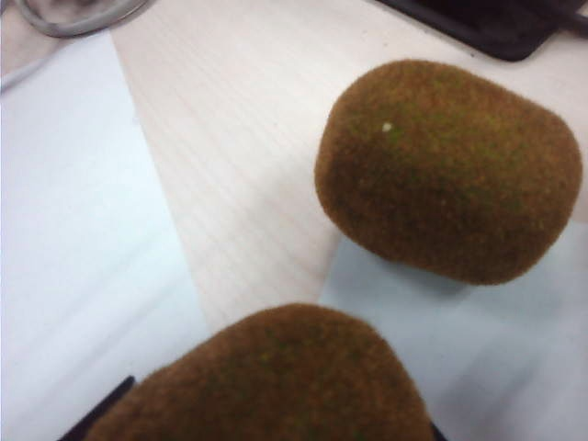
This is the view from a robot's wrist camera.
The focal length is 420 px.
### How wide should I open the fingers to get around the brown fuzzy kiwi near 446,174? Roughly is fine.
67 millimetres.

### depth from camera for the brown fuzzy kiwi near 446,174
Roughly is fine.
100 millimetres.

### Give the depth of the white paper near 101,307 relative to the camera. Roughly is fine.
155 millimetres.

